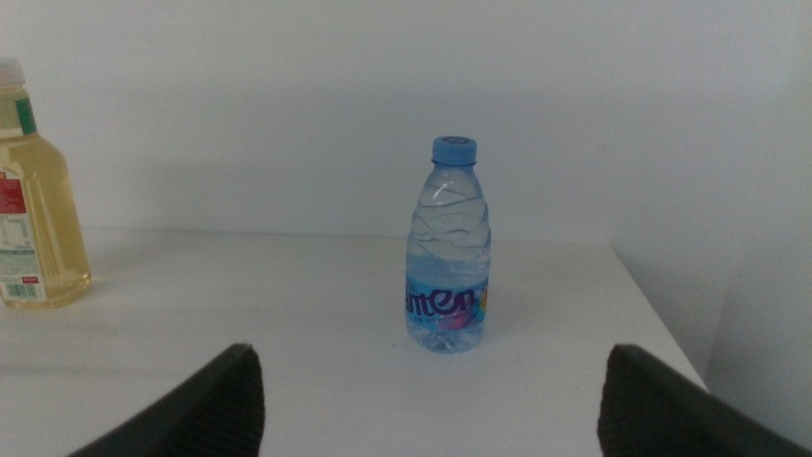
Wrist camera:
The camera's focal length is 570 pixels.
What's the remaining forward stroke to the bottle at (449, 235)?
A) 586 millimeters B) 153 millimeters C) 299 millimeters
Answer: C
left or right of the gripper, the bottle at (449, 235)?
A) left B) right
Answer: B
